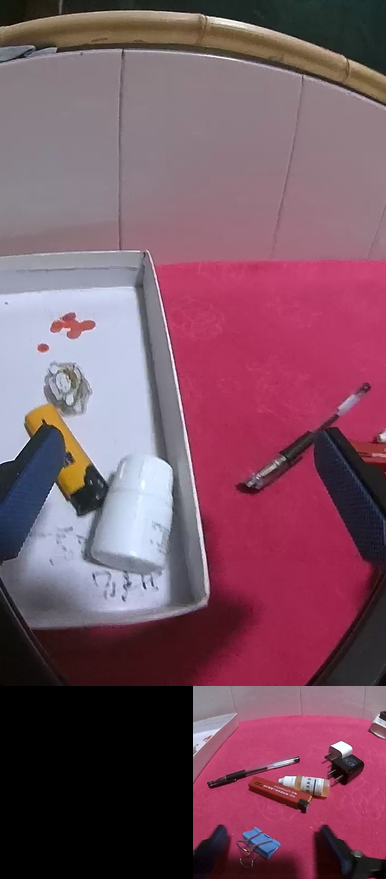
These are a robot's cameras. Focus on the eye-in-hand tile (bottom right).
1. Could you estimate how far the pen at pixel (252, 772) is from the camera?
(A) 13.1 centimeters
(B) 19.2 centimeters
(B)
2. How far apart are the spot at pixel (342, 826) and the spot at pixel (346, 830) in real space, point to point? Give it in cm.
0.6 centimeters
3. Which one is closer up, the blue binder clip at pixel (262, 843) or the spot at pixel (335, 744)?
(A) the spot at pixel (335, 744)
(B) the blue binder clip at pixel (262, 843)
(B)
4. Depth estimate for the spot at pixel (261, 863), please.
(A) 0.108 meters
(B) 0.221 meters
(A)
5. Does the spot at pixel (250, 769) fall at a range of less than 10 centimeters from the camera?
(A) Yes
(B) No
(B)
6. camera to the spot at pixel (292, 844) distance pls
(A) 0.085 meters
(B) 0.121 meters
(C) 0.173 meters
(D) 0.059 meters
(B)
